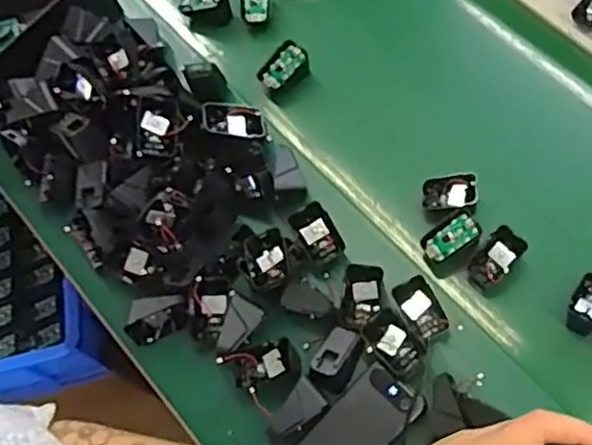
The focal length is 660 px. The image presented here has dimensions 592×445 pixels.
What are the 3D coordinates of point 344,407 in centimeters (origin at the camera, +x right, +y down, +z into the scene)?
(5.3, 19.1, 68.3)

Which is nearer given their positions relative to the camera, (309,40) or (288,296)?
(288,296)

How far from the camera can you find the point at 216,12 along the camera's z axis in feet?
3.281

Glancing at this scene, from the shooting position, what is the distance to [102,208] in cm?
84.1

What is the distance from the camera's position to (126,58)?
888 millimetres

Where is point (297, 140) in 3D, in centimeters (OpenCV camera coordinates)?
(0.8, -11.2, 93.0)

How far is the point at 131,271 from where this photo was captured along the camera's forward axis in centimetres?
81.6

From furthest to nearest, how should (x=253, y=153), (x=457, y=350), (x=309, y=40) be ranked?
(x=309, y=40) → (x=253, y=153) → (x=457, y=350)

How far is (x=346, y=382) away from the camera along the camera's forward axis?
28.23 inches

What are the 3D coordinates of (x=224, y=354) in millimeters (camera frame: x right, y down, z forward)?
(-69, 140, 733)

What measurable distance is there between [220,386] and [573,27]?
26.24 inches

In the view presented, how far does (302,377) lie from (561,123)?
0.509 m

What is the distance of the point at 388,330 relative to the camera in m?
0.697

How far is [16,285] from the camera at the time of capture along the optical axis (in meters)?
1.221

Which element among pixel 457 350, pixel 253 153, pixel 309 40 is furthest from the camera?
pixel 309 40

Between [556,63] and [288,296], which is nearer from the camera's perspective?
[288,296]

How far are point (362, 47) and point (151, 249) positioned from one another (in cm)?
41.7

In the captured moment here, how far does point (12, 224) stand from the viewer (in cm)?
128.0

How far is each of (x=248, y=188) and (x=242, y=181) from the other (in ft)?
0.037

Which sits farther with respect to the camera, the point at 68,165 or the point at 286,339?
the point at 68,165

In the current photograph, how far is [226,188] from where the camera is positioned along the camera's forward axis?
83.4 cm

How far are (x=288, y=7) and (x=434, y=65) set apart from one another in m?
0.233

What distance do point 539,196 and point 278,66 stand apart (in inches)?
15.67
